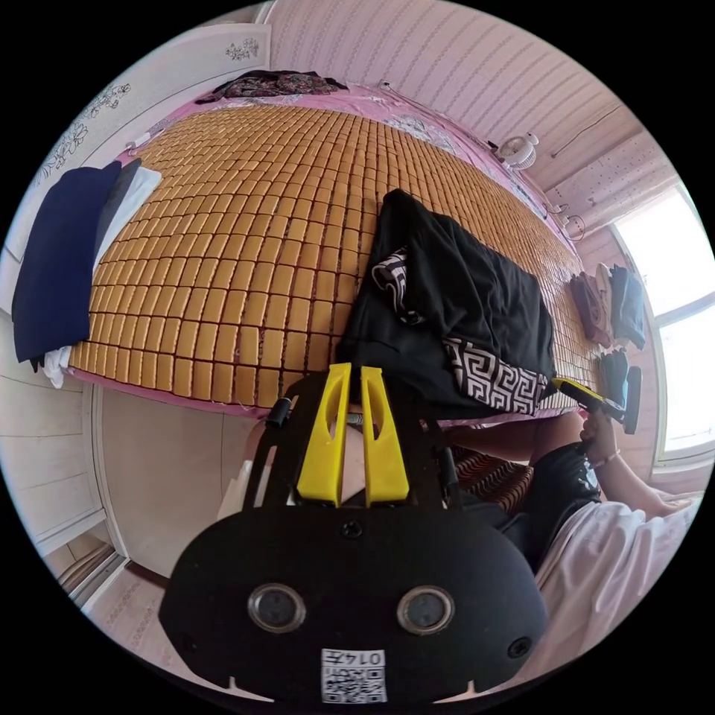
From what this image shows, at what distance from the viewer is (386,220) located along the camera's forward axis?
32.3cm

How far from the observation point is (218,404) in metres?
0.226

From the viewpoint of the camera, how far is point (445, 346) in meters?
0.309

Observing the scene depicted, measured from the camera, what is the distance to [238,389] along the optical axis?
0.229 metres

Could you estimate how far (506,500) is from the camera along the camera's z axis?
1.110 feet

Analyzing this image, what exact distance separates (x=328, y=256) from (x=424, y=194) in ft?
1.139

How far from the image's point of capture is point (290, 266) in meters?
0.269

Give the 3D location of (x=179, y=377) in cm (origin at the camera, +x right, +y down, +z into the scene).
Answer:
(-22.7, 1.7, 20.8)

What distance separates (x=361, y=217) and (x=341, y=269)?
128mm

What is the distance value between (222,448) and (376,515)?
0.925 meters

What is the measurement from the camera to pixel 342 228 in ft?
1.004

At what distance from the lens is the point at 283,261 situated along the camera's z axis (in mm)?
265

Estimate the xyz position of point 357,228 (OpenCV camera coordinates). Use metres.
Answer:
(-0.002, -0.229, 0.310)

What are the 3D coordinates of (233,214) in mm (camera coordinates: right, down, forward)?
(-205, -245, 253)

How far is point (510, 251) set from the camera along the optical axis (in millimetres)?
481

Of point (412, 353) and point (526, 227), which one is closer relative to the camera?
point (412, 353)

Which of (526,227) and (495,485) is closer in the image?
(495,485)

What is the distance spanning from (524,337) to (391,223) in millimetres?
388

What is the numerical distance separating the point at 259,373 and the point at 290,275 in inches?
5.47

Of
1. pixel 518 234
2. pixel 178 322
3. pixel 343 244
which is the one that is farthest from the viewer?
pixel 518 234

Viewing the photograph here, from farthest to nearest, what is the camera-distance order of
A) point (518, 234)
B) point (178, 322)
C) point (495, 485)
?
point (518, 234)
point (495, 485)
point (178, 322)

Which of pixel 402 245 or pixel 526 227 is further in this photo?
pixel 526 227

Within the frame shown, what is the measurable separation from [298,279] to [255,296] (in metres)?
0.062
